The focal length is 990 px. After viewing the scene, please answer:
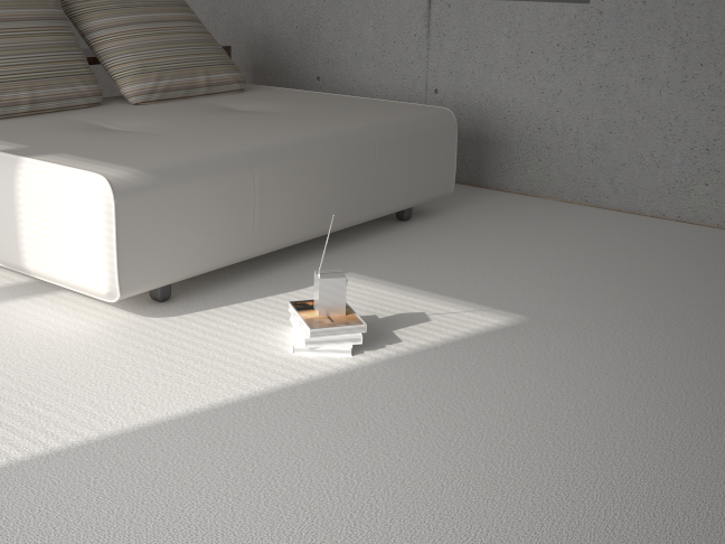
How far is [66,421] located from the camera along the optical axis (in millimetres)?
2646

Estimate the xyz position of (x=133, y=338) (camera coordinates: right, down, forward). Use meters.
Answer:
(-0.75, 0.22, 3.23)

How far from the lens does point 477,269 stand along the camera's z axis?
406 centimetres

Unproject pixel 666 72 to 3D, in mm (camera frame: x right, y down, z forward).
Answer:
(1450, -956, 4767)

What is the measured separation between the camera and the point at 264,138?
3.90 meters

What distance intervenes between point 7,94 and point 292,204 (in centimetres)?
138

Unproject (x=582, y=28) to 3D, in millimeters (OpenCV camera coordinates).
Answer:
(1098, -1219, 4966)

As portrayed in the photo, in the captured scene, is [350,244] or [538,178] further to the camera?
[538,178]

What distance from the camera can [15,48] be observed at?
14.0 ft

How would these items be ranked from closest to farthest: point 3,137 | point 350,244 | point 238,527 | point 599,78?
point 238,527
point 3,137
point 350,244
point 599,78

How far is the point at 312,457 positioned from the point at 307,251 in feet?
5.99

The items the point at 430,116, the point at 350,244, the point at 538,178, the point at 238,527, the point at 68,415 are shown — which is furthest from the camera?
the point at 538,178

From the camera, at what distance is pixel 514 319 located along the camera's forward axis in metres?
3.50

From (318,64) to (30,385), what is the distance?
361 centimetres

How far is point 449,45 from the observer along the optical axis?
17.8 ft

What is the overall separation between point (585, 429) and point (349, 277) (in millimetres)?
1432

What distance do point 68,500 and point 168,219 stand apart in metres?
1.32

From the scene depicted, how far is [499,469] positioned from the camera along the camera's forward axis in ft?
8.12

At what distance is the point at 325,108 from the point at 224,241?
52.2 inches

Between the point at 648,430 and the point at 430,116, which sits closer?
the point at 648,430

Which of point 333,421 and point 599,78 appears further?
point 599,78

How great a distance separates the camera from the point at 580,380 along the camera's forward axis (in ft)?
9.90

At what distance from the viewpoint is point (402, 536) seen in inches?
85.7
